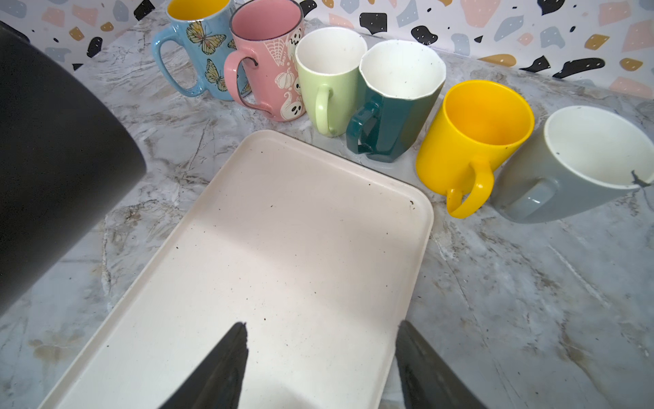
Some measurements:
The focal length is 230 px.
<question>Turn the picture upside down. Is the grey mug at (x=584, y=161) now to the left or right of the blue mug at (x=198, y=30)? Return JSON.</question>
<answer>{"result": "left"}</answer>
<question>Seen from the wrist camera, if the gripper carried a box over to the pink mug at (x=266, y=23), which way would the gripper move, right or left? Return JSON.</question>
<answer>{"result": "left"}</answer>
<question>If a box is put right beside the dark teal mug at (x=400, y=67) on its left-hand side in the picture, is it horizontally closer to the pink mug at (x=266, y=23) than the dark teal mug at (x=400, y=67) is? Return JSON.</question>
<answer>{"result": "yes"}</answer>
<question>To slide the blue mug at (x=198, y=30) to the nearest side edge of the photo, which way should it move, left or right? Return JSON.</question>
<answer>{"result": "left"}</answer>
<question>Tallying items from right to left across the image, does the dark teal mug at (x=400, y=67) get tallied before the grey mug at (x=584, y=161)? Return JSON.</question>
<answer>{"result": "no"}</answer>
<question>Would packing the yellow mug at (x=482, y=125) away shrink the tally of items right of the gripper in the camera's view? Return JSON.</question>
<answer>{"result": "yes"}</answer>
